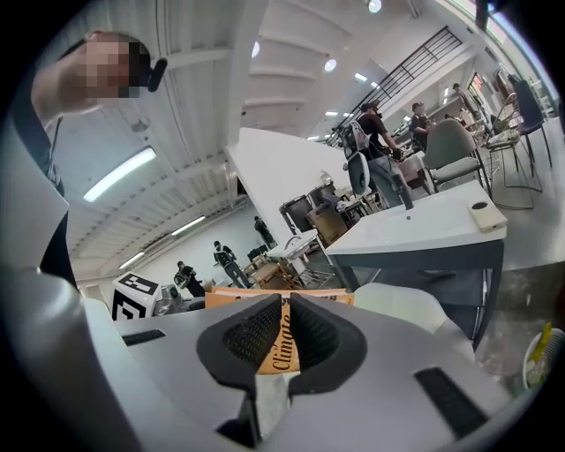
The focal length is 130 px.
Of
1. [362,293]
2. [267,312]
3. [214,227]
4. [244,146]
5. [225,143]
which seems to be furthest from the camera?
[214,227]

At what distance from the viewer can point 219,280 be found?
4.429 meters

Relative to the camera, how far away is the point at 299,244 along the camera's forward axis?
162.3 cm

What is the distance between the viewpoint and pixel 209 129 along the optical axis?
1877mm

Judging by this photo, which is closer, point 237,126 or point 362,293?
point 362,293

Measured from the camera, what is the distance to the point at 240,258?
187.19 inches

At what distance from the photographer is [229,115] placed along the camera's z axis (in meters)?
1.601

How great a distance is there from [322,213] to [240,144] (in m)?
2.444

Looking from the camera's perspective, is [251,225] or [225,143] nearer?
[225,143]

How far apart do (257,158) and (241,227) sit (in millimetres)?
2864

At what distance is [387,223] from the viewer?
624 mm

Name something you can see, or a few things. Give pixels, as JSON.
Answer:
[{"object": "book", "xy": [281, 349]}]

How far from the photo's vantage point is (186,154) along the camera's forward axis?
204.3 centimetres

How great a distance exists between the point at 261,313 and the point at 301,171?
382.1 cm

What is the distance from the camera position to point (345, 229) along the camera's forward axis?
2.894 metres

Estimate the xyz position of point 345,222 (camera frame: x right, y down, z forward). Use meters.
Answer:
(1.425, -0.043, 2.864)

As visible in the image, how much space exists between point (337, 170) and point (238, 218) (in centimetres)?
407.6

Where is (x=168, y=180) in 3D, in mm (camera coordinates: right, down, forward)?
(-2437, -941, 2232)
